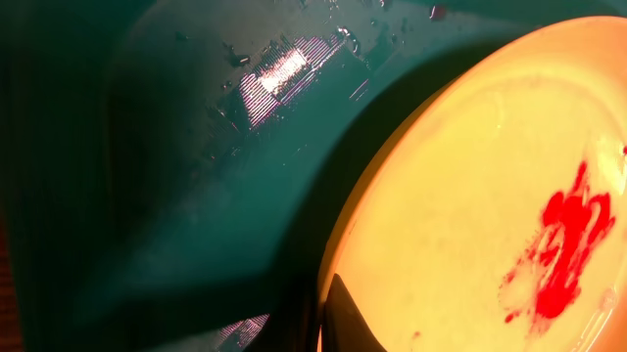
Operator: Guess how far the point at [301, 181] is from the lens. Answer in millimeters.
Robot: Somewhere near 88 mm.
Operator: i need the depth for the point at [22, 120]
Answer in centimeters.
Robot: About 6.3 cm from the camera.
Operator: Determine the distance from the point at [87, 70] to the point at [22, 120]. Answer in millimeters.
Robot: It's about 16 mm.
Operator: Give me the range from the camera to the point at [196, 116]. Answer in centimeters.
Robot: 7.5 cm, roughly.
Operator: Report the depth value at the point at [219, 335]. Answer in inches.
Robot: About 3.5 in from the camera.
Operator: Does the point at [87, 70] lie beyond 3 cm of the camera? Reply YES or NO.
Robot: YES
